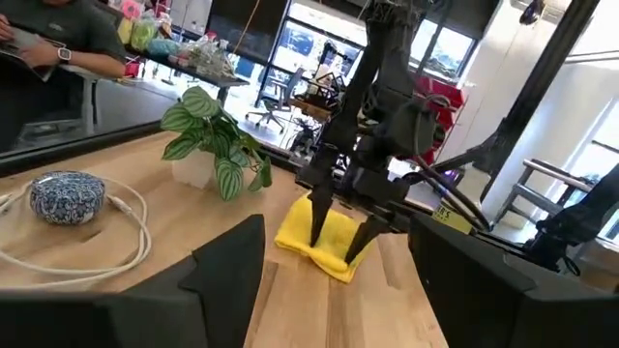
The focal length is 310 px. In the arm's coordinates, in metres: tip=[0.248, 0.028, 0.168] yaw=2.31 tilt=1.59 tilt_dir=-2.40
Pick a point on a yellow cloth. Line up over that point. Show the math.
Yellow cloth: at (327, 252)
Going straight down, the gripper lands: below the picture
Offset right in the picture ≈ 0.069 m
Offset up in the picture ≈ 0.260 m
Picture right, in the arm's axes = (cos(yaw), sin(yaw)) = (cos(2.31), sin(2.31)) = (-0.674, 0.739)
Picture up, in the arm's axes = (-sin(yaw), cos(yaw)) = (-0.739, -0.674)
Move = offset right · picture right + offset up · picture up = 0.069 · (-0.674, 0.739) + 0.260 · (-0.739, -0.674) = (-0.239, -0.124) m
New position = tip + move = (0.248, 0.028) + (-0.239, -0.124) = (0.009, -0.096) m
Distance to move = √((-0.239)² + (-0.124)²) = 0.269 m
Already lined up (within 0.02 m)? 0.269 ≥ 0.02, so no
